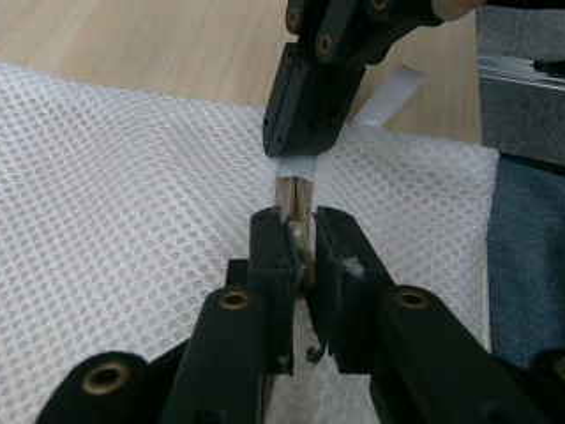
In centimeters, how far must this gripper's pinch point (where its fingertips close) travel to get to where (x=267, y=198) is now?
3.0

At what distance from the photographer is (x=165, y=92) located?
0.167 m

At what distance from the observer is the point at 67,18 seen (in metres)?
0.185

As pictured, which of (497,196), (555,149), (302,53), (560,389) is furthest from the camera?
(555,149)

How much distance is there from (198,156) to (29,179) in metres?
0.064

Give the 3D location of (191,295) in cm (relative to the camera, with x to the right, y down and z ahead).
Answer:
(-3.0, 2.7, 12.3)

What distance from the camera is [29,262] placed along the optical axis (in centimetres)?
12.7

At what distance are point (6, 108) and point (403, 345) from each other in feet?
0.567

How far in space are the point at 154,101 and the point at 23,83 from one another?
56 mm

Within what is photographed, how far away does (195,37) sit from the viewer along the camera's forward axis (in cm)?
18.4

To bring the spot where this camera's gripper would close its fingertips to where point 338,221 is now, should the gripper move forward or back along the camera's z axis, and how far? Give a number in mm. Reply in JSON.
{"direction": "back", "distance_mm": 26}

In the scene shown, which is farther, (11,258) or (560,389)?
(11,258)

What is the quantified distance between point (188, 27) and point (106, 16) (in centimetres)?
4.2

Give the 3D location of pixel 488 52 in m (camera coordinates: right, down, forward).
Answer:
(0.556, -0.433, 1.052)

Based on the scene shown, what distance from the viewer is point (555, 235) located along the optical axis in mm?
195

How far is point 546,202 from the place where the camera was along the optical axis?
20.4 centimetres

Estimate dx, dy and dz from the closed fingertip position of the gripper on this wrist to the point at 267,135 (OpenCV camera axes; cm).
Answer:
(-1.1, -3.6, 2.6)

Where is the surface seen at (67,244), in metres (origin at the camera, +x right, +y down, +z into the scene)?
(-0.075, 0.011, 0.130)

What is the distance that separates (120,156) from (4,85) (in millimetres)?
64

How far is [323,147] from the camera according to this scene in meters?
0.142

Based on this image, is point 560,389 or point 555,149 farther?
point 555,149

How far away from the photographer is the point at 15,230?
131 mm

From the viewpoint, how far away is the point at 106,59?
0.174 metres

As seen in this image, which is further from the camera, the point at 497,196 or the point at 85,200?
the point at 497,196

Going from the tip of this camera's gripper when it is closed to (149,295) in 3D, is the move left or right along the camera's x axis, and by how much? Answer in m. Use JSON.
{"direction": "left", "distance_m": 0.049}

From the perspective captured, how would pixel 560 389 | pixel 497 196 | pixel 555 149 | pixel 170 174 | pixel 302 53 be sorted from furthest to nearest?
pixel 555 149 → pixel 497 196 → pixel 170 174 → pixel 302 53 → pixel 560 389

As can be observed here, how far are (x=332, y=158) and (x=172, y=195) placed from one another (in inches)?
2.39
